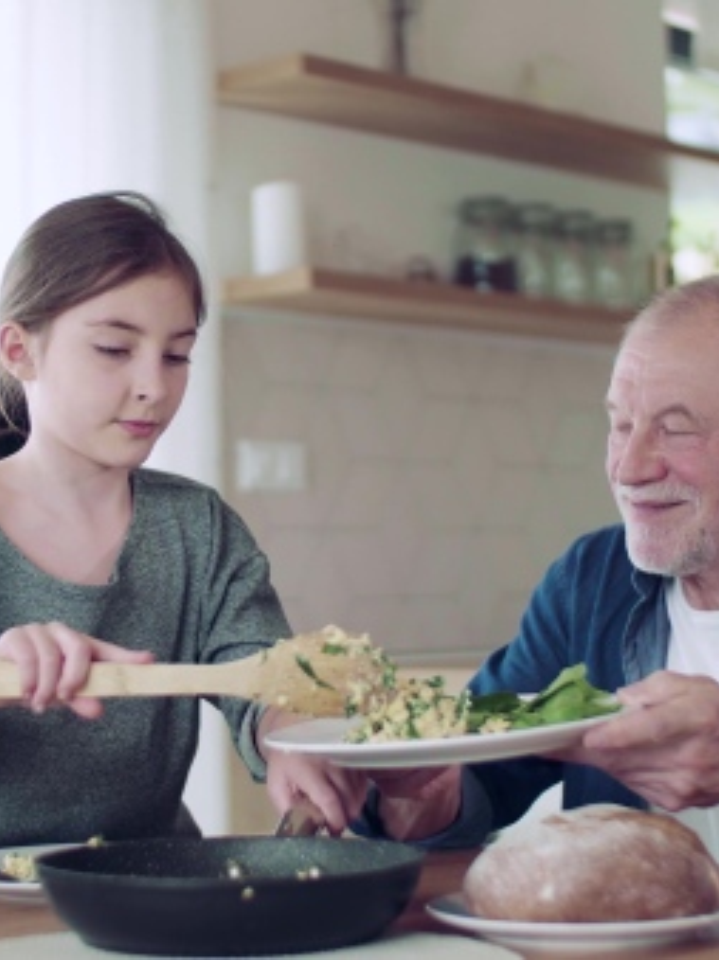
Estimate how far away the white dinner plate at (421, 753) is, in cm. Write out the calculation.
Opposite edges: (263, 746), (580, 739)
Real span: about 22.5 cm
Span in the image = sqrt((580 - 263)^2 + (746 - 739)^2) = 317 px
Focal length: about 1970 px
Depth = focal length * real span / span in the image = 1970 * 22.5 / 317 = 139.8 cm
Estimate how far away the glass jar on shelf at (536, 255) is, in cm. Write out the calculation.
Opposite edges: (533, 201), (534, 297)
Real span: about 20.9 cm
Span in the image = sqrt((534 - 533)^2 + (297 - 201)^2) = 96 px
Depth = focal length * real span / span in the image = 1970 * 20.9 / 96 = 428.9 cm
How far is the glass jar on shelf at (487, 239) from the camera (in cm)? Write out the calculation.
Opposite edges: (486, 195), (486, 291)
Real span: about 20.4 cm
Span in the image = 291 - 195 = 96 px
Depth = focal length * real span / span in the image = 1970 * 20.4 / 96 = 418.6 cm
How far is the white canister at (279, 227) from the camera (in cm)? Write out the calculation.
Opposite edges: (274, 181), (281, 272)
Real span: about 17.1 cm
Span in the image = sqrt((281 - 274)^2 + (272 - 181)^2) = 91 px
Depth = focal length * real span / span in the image = 1970 * 17.1 / 91 = 370.2 cm
